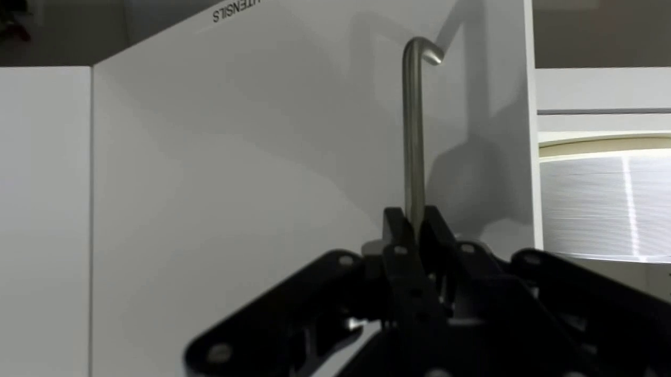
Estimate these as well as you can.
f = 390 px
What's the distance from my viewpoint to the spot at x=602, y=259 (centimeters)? I'd say 48.6 cm.
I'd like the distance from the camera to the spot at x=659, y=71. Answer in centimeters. The camera is 41.7 cm from the spot at x=659, y=71.
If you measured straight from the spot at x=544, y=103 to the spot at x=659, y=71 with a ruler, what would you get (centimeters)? roughly 12.7 cm
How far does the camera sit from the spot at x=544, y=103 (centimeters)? Maybe 41.9 cm.
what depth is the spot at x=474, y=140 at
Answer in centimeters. It's roughly 19.0 cm from the lens.
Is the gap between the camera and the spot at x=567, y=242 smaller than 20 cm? No.
